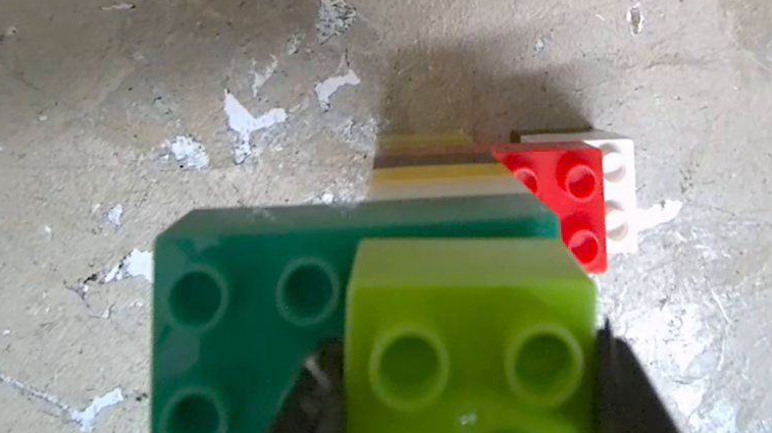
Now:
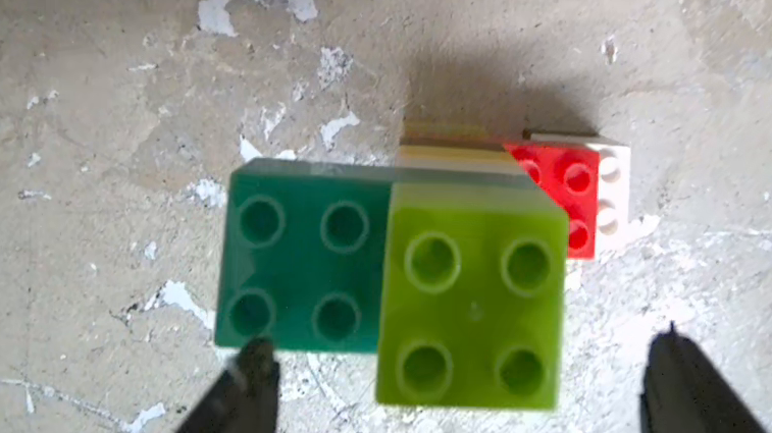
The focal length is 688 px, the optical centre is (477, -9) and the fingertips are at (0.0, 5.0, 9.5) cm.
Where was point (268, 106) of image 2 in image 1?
[258, 58]
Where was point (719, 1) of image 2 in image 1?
out of view
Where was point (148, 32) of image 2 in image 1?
out of view
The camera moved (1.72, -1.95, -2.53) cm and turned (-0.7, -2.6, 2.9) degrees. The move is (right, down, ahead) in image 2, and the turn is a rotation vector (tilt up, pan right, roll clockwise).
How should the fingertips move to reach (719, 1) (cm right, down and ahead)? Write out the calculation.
Match in image 1: out of view, so can't triangulate
Estimated depth ~ 28.6 cm
Right of the camera = (x - centre x) * depth / focal length = (719 - 477) * 28.6 / 688 = 10.1 cm
Down from the camera = (y - centre y) * depth / focal length = (1 - (-9)) * 28.6 / 688 = 0.4 cm
From the fingertips = (right, down, depth) - fingertips = (10.1, 0.4, 28.6) - (0.0, 5.0, 9.5) = (10.1, -4.6, 19.1) cm
Between the fingers? no
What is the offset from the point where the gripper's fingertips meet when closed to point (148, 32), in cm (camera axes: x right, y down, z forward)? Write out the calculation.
Match in image 1: out of view, so can't triangulate
Estimated depth ~ 26.4 cm
Right of the camera = (x - centre x) * depth / focal length = (148 - 477) * 26.4 / 688 = -12.6 cm
Down from the camera = (y - centre y) * depth / focal length = (32 - (-9)) * 26.4 / 688 = 1.6 cm
From the fingertips = (right, down, depth) - fingertips = (-12.6, 1.6, 26.4) - (0.0, 5.0, 9.5) = (-12.6, -3.4, 16.9) cm
Between the fingers? no
